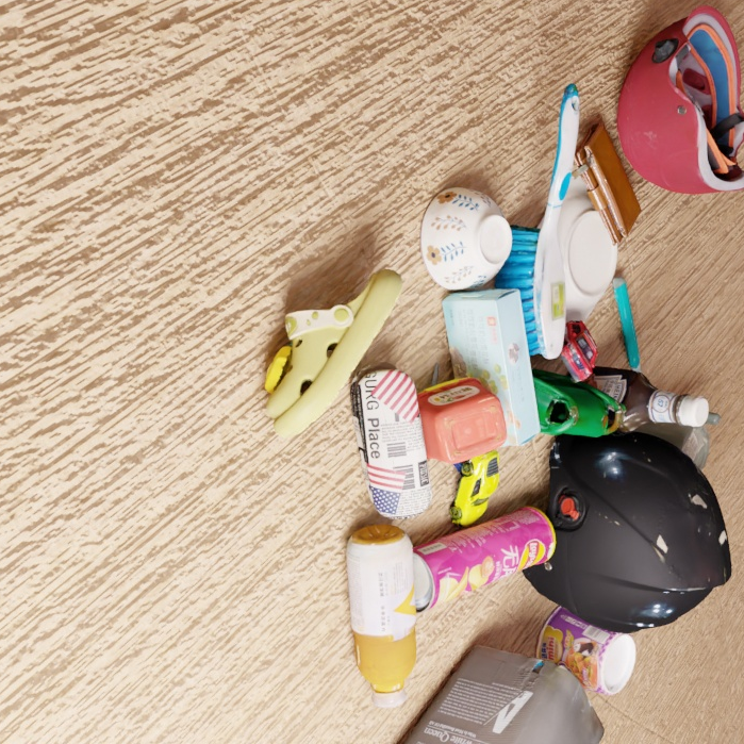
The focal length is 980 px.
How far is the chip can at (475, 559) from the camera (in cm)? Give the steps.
Edge pixels: (413, 585), (554, 529)
Physical size across the line of sight ≈ 17.3 cm
Size in the image = √((554 − 413)² + (585 − 529)²) = 152 px
Distance from the camera = focal length × physical size / size in the image = 980 × 17.3 / 152 = 111.5 cm
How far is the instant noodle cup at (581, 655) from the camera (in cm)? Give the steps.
Edge pixels: (539, 635), (632, 673)
Physical size across the line of sight ≈ 13.5 cm
Size in the image = √((632 − 539)² + (673 − 635)²) = 100 px
Distance from the camera = focal length × physical size / size in the image = 980 × 13.5 / 100 = 132.3 cm
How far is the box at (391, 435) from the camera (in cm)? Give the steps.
Edge pixels: (379, 369), (402, 519)
Physical size across the line of sight ≈ 15.4 cm
Size in the image = √((402 − 379)² + (519 − 369)²) = 152 px
Distance from the camera = focal length × physical size / size in the image = 980 × 15.4 / 152 = 99.3 cm
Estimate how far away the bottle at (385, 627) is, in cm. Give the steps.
Edge pixels: (378, 524), (386, 707)
Physical size across the line of sight ≈ 19.1 cm
Size in the image = √((386 − 378)² + (707 − 524)²) = 183 px
Distance from the camera = focal length × physical size / size in the image = 980 × 19.1 / 183 = 102.3 cm
